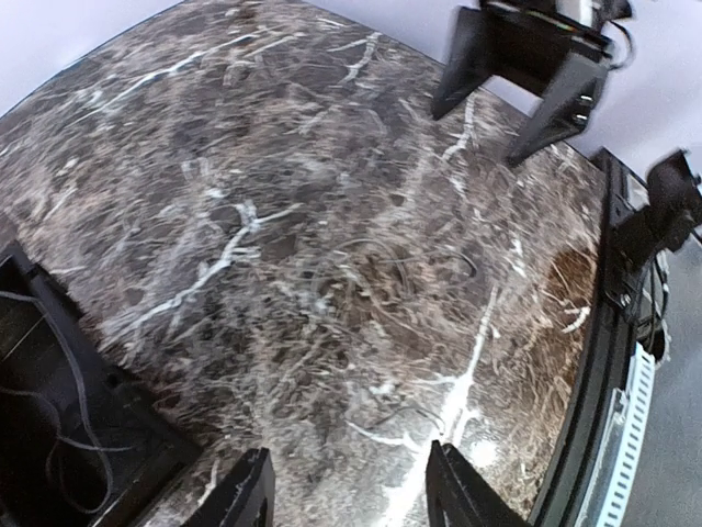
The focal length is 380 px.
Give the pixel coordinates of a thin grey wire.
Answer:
(69,441)

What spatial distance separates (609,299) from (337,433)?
1.082 ft

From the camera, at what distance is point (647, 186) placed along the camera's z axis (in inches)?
12.94

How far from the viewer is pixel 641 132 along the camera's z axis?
44.7 centimetres

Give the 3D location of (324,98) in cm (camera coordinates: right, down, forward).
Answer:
(-2.0, -19.0, 40.2)

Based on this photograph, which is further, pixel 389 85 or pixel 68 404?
pixel 389 85

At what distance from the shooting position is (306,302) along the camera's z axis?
0.949ft

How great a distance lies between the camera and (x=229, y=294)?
0.28 m

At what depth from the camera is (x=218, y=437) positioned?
9.11 inches

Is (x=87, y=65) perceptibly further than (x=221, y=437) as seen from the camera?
Yes

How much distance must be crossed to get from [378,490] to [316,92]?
400mm

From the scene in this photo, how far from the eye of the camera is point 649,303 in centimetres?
37.1

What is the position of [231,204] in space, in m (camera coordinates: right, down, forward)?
(-0.095, -0.052, 0.315)

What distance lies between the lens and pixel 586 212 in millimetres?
414

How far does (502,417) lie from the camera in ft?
0.90

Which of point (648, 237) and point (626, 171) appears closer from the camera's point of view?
point (648, 237)

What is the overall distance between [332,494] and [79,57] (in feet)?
2.01

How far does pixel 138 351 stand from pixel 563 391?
0.36m
